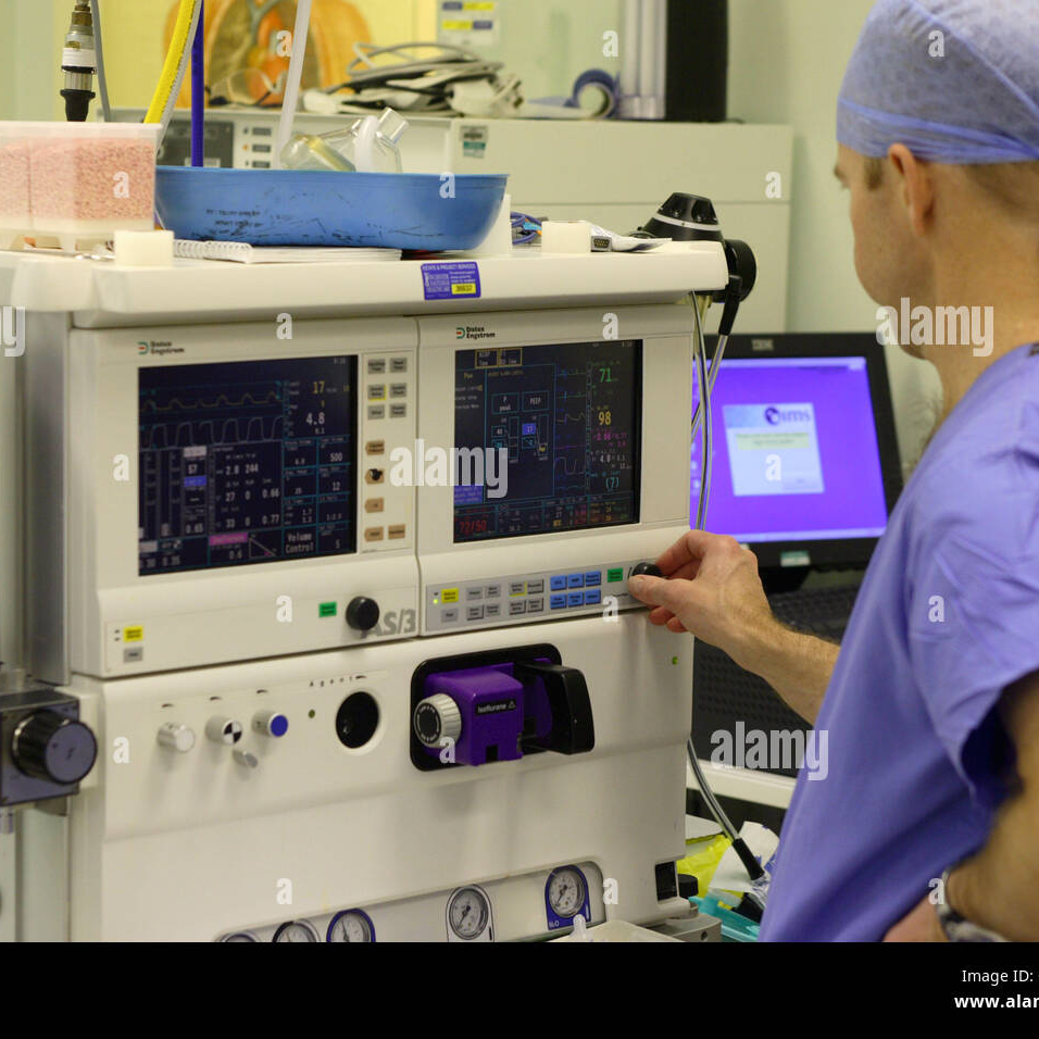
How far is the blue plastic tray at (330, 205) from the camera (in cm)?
126.9
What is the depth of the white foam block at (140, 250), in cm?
116.0
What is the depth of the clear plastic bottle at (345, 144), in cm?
136.2
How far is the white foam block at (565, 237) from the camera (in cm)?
142.1
